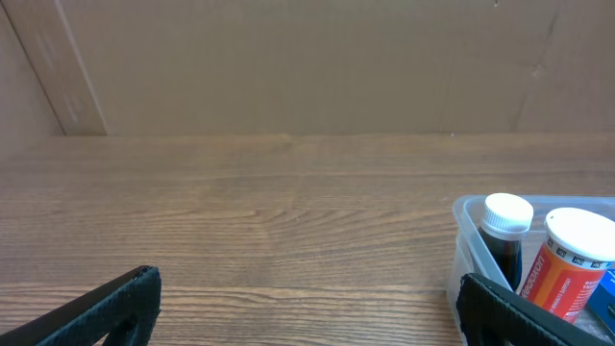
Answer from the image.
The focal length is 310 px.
[INFO] claw alignment to the blue box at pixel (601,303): 23.9 cm to the right and 13.4 cm down.
[INFO] the container at pixel (468,203) ahead of fingertips along the approach axis: 13.9 cm.
[INFO] forward gripper travel left to the blue box: 11.1 cm.
[INFO] the container at pixel (468,203) L-R distance from jaws: 12.6 cm to the right.
